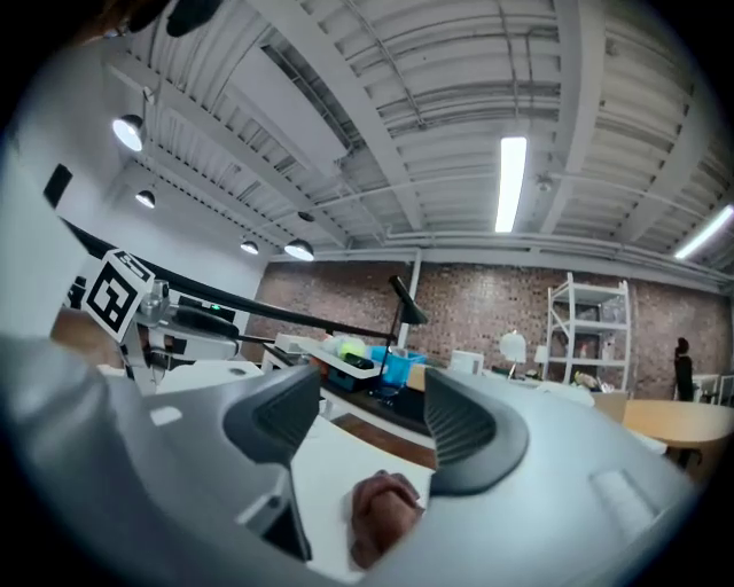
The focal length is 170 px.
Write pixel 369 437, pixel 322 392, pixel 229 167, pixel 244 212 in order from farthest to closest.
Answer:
pixel 244 212, pixel 229 167, pixel 369 437, pixel 322 392

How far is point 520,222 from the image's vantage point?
2053mm

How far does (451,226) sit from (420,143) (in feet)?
5.048

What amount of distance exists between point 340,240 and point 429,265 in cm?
205.5

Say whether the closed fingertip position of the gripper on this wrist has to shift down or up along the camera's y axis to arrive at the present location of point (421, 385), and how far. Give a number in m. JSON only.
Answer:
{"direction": "down", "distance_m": 0.285}

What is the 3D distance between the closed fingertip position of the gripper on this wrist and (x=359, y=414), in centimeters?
57.6

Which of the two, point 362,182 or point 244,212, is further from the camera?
point 244,212

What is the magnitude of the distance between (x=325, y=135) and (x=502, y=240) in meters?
2.612

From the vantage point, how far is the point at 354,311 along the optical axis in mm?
3395

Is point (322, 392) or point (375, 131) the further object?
point (375, 131)

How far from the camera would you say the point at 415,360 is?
93.5 cm

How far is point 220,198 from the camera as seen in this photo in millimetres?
3074

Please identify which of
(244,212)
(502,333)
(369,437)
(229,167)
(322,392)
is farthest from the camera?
(244,212)

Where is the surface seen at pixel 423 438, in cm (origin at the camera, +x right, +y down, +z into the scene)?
(16.4, 45.7, 40.6)

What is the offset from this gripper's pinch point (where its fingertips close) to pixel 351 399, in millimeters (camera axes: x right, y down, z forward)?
(-55, 348, 438)

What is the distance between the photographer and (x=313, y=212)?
312.5 cm

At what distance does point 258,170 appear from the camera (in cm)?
213.3

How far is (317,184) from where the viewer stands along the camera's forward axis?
2586 millimetres

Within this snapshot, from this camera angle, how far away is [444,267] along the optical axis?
277.3 cm

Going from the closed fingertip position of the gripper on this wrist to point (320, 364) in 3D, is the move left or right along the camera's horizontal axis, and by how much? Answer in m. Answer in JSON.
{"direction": "left", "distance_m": 0.212}

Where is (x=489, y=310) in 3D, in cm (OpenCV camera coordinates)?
(174.3, 35.1, 220.9)

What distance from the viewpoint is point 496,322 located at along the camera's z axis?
82.96 inches

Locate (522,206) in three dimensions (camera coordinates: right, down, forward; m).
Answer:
(2.104, -1.086, 1.787)

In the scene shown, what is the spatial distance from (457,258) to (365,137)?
7.309ft

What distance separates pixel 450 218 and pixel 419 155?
1.206m

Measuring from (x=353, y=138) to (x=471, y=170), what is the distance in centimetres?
144.6

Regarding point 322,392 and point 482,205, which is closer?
point 322,392
